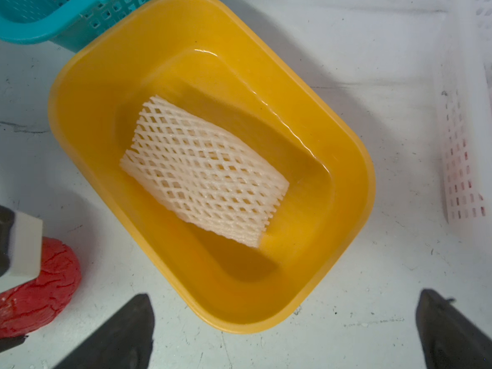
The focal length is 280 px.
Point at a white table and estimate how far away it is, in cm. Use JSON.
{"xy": [362, 33], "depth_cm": 31.9}
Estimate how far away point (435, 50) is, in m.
0.320
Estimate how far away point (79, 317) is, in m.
0.234
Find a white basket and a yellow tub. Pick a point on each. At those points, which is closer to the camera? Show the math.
White basket: pixel (466, 121), depth ≈ 19.1 cm
Yellow tub: pixel (345, 163), depth ≈ 23.9 cm
Depths: 19.1 < 23.9
Answer: white basket
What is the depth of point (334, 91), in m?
0.299
